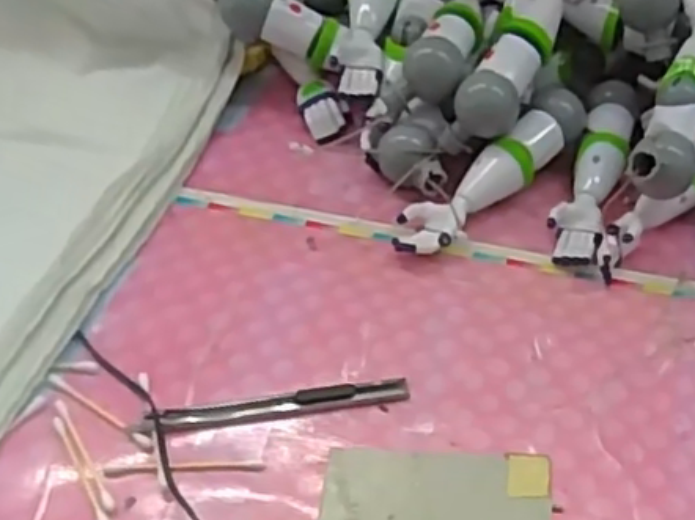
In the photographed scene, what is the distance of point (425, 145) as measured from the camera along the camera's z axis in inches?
21.71

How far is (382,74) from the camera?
582 millimetres

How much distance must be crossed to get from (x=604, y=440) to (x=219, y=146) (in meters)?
0.311

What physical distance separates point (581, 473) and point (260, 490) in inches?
5.90

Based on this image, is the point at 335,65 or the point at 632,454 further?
the point at 335,65

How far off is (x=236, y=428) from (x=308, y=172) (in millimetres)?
190

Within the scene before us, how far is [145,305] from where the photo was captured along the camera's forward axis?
1.655ft

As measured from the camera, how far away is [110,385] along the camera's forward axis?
1.534ft

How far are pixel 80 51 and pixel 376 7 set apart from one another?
0.195 metres

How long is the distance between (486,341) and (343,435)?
0.302 ft

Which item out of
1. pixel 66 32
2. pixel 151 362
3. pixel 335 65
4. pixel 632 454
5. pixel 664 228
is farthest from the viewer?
pixel 66 32

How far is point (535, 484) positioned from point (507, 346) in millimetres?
127

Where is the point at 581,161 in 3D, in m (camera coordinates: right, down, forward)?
(0.142, -0.060, 0.544)

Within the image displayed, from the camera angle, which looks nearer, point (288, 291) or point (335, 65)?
point (288, 291)

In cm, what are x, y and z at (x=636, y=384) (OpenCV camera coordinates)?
(14.8, 6.3, 44.5)

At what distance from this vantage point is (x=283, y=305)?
497mm

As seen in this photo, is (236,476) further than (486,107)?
No

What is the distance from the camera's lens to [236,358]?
1.551 ft

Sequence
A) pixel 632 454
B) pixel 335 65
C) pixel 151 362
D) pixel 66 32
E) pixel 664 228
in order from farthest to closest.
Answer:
pixel 66 32, pixel 335 65, pixel 664 228, pixel 151 362, pixel 632 454

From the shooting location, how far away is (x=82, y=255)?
20.27 inches

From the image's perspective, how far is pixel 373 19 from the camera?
23.70 inches

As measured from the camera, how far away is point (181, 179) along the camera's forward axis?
22.60 inches

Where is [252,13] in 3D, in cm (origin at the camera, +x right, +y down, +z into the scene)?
(-5.5, -15.1, 60.5)
